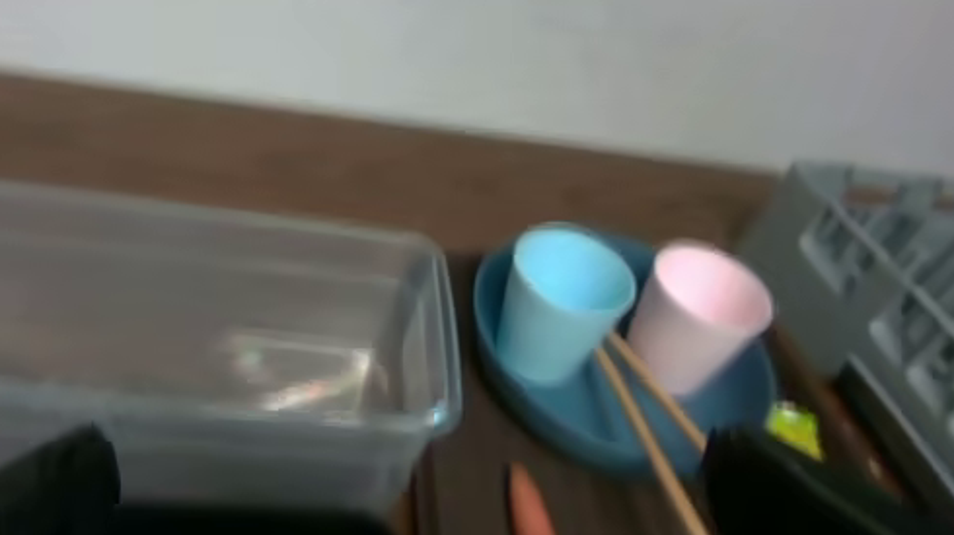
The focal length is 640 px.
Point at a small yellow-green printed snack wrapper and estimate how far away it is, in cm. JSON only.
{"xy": [799, 417], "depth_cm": 42.8}
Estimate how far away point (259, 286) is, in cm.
39.1
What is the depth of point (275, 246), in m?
0.37
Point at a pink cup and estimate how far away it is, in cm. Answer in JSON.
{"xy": [696, 335], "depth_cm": 38.4}
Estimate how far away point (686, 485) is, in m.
0.38
